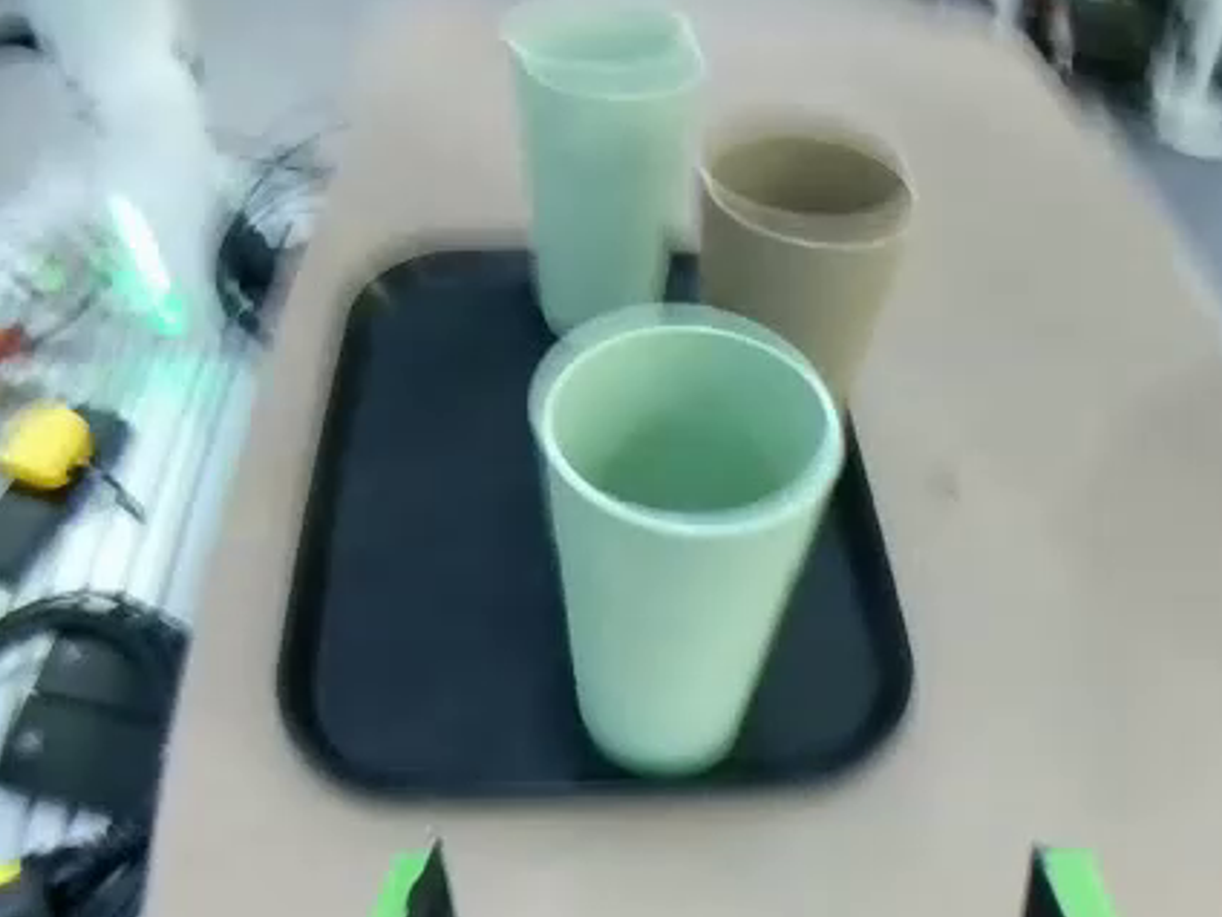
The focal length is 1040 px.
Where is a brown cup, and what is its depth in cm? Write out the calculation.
Location: (805, 200)
Edges: (702, 211), (891, 280)
Span in pixels = sqrt((891 - 702)**2 + (280 - 211)**2) = 201 px
Actual span ~ 7.7 cm
Depth = focal length * actual span / span in pixels = 1040 * 7.7 / 201 = 39.8 cm
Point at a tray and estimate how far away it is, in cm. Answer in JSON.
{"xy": [427, 656], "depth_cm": 42.5}
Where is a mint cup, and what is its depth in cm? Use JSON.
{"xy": [632, 116], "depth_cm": 43.0}
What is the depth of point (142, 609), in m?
0.57
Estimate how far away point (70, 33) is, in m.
0.55
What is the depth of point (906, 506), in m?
0.51
